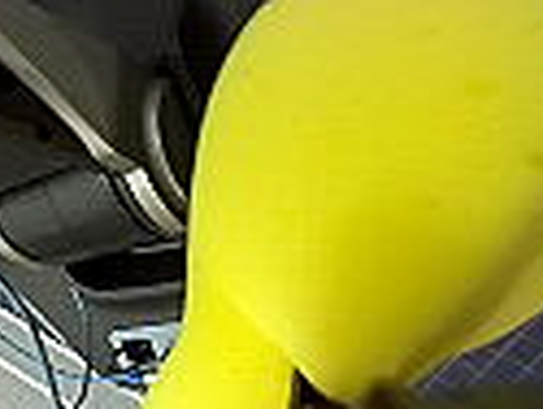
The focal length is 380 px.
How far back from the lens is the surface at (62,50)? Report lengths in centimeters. 20.9 centimeters
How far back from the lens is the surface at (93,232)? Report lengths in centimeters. 27.3 centimeters
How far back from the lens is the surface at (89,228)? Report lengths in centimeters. 27.0 centimeters
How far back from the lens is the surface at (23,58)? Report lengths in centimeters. 19.0 centimeters
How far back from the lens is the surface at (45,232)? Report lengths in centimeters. 28.0 centimeters
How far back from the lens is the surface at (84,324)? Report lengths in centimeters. 42.0 centimeters
